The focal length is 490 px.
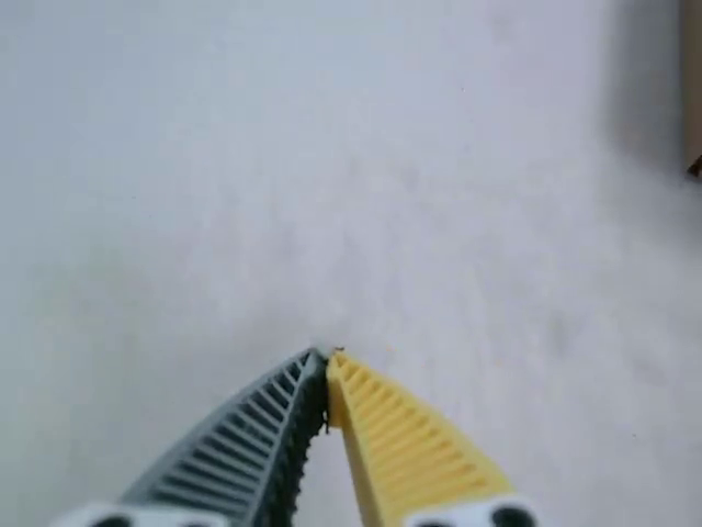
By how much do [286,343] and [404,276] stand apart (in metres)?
0.051

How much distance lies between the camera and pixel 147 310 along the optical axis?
0.197 m

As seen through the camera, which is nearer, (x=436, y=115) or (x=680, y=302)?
(x=680, y=302)

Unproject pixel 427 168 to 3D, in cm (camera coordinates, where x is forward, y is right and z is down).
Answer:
(20.8, 3.2, -4.0)

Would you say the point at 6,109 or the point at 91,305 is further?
the point at 6,109

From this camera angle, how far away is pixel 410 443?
0.094m

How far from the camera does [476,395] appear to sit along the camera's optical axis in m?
0.166

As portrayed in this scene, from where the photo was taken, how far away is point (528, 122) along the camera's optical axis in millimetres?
211

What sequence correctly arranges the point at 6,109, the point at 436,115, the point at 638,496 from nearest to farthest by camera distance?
the point at 638,496 → the point at 436,115 → the point at 6,109

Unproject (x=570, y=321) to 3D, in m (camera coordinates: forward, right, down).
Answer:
(0.172, 0.076, 0.020)

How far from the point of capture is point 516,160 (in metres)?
0.204

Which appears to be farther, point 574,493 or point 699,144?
point 699,144

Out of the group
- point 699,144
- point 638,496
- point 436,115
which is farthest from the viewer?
point 436,115

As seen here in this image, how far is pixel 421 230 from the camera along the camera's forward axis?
196 millimetres

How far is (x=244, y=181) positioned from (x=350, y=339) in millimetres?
88

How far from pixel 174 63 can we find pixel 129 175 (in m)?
0.071

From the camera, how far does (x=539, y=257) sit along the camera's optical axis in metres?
0.184

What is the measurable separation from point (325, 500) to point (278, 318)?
2.55 inches

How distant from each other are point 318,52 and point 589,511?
8.77 inches

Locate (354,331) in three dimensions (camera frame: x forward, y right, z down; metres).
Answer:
(0.181, 0.001, 0.024)

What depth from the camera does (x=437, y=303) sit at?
0.596 feet

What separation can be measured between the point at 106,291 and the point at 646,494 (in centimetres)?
20.4

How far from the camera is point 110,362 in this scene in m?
0.189
